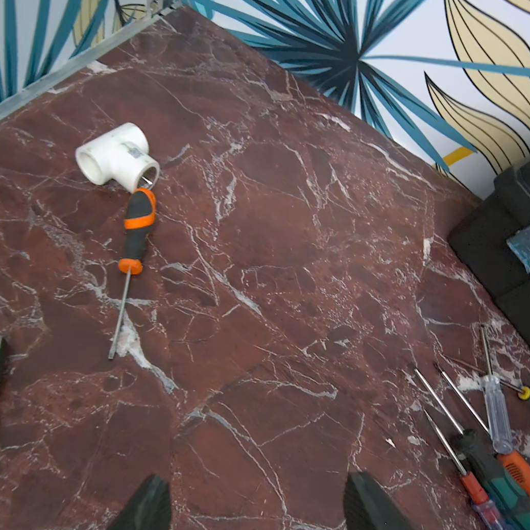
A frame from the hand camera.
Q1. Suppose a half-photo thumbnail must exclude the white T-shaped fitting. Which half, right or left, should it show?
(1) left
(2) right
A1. 2

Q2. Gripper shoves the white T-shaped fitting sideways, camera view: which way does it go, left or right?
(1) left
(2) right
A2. 1

